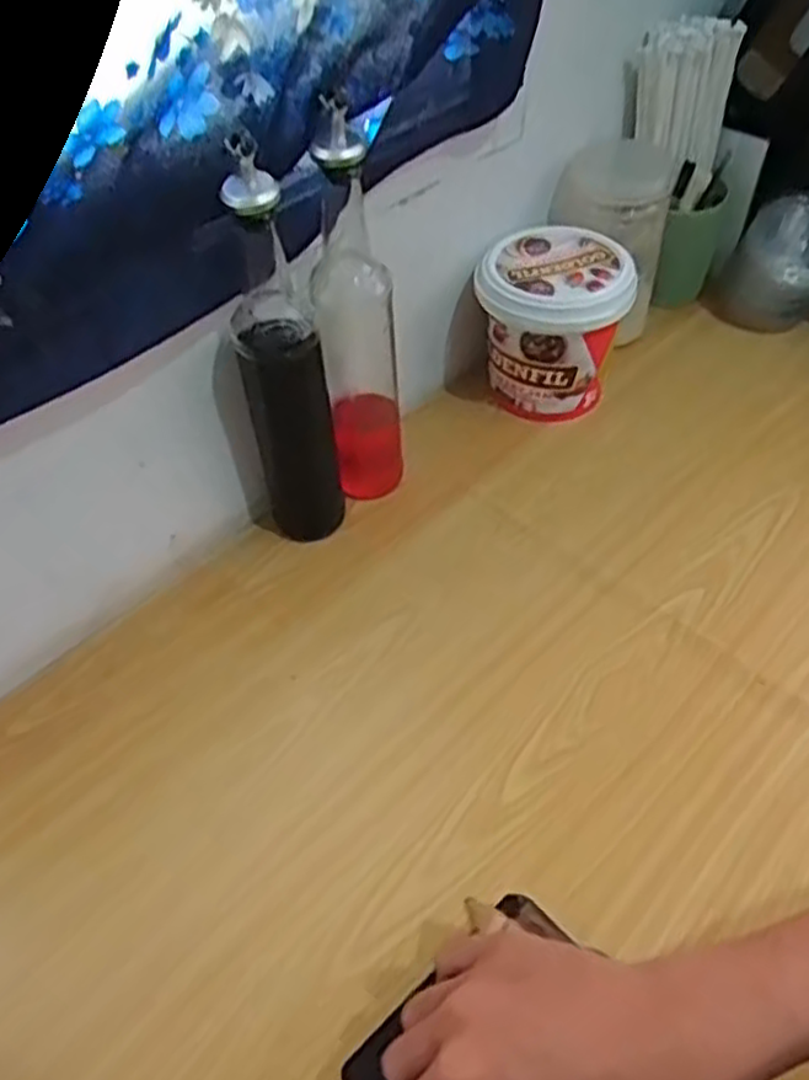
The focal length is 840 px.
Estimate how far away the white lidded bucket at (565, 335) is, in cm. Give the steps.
Edge pixels: (555, 225), (555, 421)
Physical size ≈ 17.4 cm
Size in pixels = 421 - 225 = 196 px
Depth = focal length · physical size / size in pixels = 840 · 17.4 / 196 = 74.6 cm
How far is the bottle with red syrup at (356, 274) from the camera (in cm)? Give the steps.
Edge pixels: (338, 94), (363, 499)
Physical size ≈ 30.0 cm
Size in pixels = √((363 - 338)² + (499 - 94)²) = 406 px
Depth = focal length · physical size / size in pixels = 840 · 30.0 / 406 = 62.1 cm
